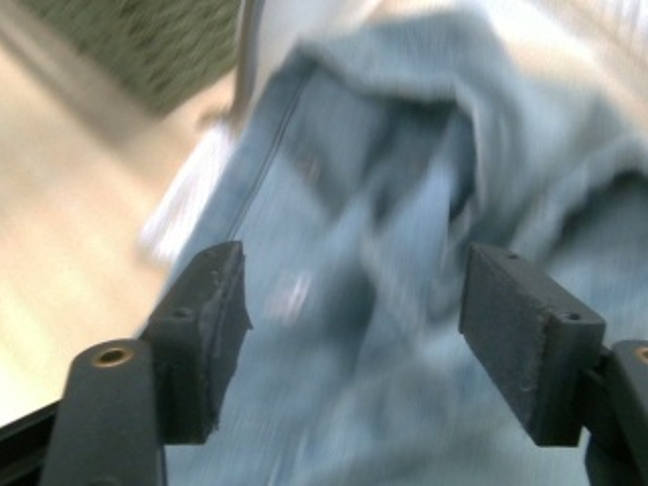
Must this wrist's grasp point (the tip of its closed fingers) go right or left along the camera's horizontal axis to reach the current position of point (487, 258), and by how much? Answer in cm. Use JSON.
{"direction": "right", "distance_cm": 2.6}

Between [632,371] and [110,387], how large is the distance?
0.236 feet

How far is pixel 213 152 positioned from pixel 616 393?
222mm

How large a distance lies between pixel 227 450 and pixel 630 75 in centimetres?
31.4

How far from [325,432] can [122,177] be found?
0.177 metres

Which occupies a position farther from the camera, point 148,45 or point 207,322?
point 148,45

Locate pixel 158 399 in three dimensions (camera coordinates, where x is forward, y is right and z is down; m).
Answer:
(0.062, -0.023, 0.022)

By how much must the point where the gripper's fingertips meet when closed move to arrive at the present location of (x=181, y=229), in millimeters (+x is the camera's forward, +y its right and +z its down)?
(107, -78, -13)

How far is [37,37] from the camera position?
305 mm

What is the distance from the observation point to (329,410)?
0.172 m

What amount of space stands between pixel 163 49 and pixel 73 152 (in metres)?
0.080

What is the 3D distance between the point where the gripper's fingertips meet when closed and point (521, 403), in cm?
5.1

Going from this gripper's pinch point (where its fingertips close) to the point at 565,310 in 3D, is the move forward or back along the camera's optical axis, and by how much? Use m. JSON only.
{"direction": "back", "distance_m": 0.044}

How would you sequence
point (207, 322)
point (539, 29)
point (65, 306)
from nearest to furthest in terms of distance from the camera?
point (207, 322), point (65, 306), point (539, 29)

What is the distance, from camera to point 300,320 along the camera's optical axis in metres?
0.186

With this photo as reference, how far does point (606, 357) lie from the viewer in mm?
67

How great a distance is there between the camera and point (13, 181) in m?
0.247

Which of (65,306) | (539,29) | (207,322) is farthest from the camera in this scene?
(539,29)

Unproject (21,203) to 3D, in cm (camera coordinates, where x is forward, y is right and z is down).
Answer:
(24.0, -16.9, -2.2)

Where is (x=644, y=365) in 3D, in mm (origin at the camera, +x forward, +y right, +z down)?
(63, 45, 17)

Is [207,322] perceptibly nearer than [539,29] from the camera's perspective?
Yes

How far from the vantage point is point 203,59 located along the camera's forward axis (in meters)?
0.271

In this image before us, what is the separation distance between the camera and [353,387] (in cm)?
17.5

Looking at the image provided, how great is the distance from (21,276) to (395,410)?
193 millimetres

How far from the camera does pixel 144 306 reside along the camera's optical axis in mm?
204

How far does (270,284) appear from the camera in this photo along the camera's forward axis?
19.3cm

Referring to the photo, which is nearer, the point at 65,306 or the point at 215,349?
the point at 215,349
